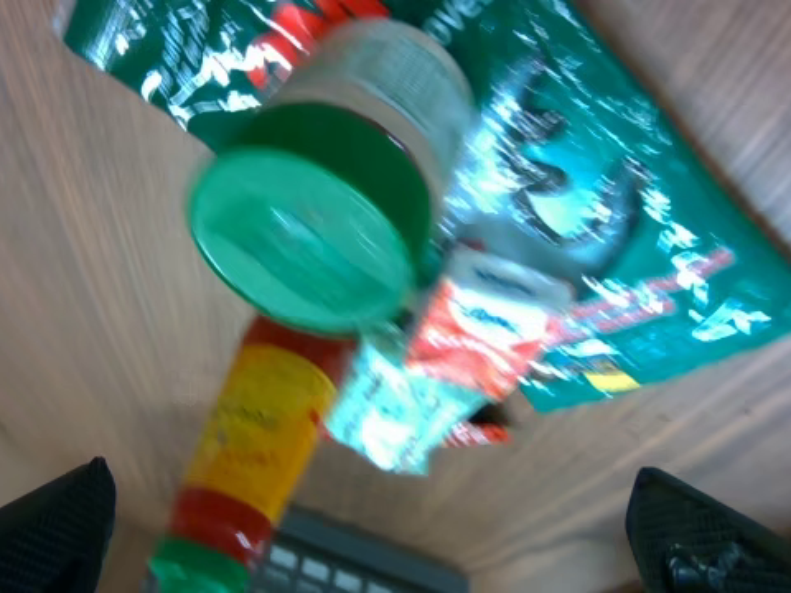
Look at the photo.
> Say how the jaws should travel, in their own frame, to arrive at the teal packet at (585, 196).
right: 7.7 cm, up: 2.3 cm, forward: 11.9 cm
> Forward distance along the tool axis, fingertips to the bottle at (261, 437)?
11.9 cm
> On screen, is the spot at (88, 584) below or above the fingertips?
below
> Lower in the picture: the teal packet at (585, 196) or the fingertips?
the fingertips
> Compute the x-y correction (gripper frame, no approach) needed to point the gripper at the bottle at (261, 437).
left: 5.0 cm, down: 8.7 cm
